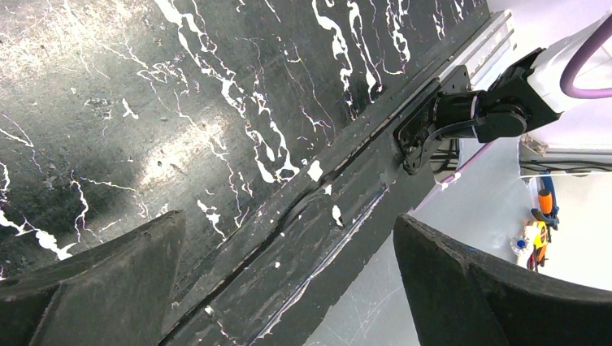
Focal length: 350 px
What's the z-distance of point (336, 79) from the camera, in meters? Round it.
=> 0.38 m.
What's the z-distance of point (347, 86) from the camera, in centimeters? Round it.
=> 39 cm.
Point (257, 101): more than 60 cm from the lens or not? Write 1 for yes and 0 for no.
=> 0
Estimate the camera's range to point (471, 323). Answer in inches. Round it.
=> 3 in.
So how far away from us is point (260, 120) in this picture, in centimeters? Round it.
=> 32 cm.
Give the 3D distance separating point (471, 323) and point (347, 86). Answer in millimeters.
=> 330 mm.
